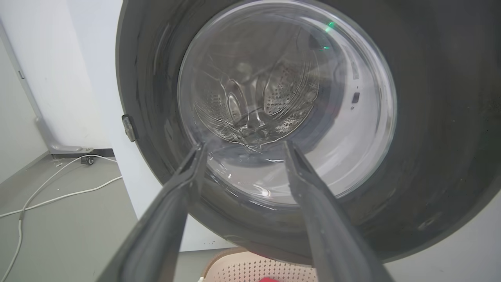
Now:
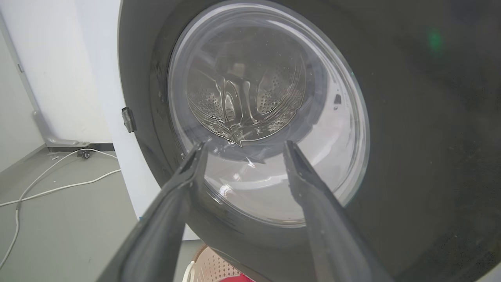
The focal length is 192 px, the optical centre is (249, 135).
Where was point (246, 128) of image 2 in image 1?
[253, 130]
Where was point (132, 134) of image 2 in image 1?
[134, 143]
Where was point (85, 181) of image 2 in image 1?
[89, 188]
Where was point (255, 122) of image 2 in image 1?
[262, 124]
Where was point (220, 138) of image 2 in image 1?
[227, 142]
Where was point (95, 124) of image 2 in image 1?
[98, 129]
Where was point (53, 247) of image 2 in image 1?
[56, 259]
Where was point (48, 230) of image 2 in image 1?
[51, 241]
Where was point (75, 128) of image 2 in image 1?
[78, 134]
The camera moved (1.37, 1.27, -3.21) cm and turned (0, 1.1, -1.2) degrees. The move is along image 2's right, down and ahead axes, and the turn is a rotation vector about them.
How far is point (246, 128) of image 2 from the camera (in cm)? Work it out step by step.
Same point in image 1: (253, 130)
Lens distortion: small
With the camera's turn undone = (253, 130) rotated by (0, -1.1, 1.2) degrees = (249, 130)
Parallax in x = 249 - 246 = 3 px, too small to triangulate
Estimated depth ≈ 48.2 cm
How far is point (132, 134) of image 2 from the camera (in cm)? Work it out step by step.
Same point in image 1: (134, 143)
Lens distortion: small
With the camera's turn undone = (134, 143) rotated by (0, -1.1, 1.2) degrees = (129, 141)
Parallax in y = 141 - 134 = 7 px, too small to triangulate
Estimated depth ≈ 40.3 cm
